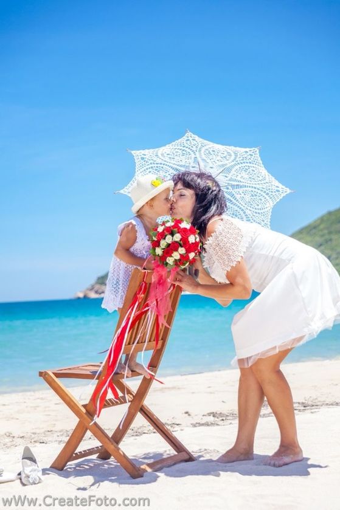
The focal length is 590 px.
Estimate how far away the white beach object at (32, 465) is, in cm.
340.8
